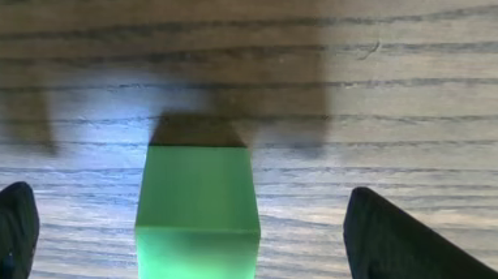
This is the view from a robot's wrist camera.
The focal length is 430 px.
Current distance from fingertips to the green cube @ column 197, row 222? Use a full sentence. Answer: The green cube @ column 197, row 222 lies roughly 1.2 centimeters from the fingertips.
